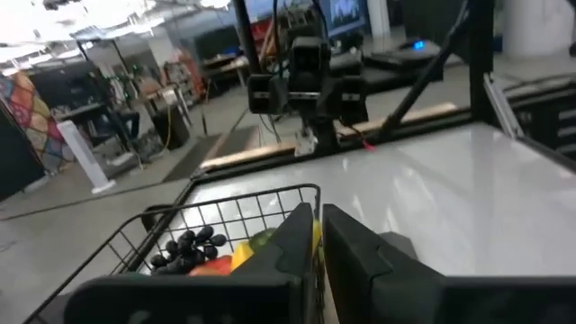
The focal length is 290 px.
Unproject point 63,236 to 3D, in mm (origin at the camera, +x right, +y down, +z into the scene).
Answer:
(-2098, 661, 2664)

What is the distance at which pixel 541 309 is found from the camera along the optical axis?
0.117ft

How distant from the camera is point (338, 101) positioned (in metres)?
0.453

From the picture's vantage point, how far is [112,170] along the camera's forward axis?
3770mm

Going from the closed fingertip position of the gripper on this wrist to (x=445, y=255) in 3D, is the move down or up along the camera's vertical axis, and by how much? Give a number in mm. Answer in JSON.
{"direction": "down", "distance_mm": 92}

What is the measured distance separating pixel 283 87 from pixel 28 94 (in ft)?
15.480

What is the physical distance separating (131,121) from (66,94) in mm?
788

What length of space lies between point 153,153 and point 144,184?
97.7 centimetres

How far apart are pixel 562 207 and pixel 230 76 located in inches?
214.47

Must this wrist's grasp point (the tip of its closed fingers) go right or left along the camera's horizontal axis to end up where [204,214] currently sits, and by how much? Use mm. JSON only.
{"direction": "left", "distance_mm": 194}

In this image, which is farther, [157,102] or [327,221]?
[157,102]

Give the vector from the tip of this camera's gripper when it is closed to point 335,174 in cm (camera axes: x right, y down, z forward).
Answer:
(8.5, 0.1, 51.2)

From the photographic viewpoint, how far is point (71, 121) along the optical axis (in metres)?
3.399

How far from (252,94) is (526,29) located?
161.23 inches

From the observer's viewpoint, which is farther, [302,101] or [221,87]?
[221,87]

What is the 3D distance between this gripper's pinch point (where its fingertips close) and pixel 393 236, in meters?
0.341

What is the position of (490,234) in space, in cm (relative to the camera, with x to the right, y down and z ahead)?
(25.3, 8.8, 36.5)

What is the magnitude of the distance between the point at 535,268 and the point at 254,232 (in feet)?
1.270

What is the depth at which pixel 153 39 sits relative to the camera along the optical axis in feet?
15.415

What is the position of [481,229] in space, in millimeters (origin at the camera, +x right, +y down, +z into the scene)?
(249, 85, 376)

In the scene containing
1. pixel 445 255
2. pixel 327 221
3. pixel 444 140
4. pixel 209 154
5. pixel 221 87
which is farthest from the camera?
pixel 221 87

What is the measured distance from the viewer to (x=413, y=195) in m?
0.483

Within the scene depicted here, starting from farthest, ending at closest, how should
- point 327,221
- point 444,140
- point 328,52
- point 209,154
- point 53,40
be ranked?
point 53,40
point 209,154
point 444,140
point 328,52
point 327,221

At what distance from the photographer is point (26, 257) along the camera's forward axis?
2.511 m

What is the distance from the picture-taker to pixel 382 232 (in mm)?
422

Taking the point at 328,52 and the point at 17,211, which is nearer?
the point at 328,52

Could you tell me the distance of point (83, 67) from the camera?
3.368 m
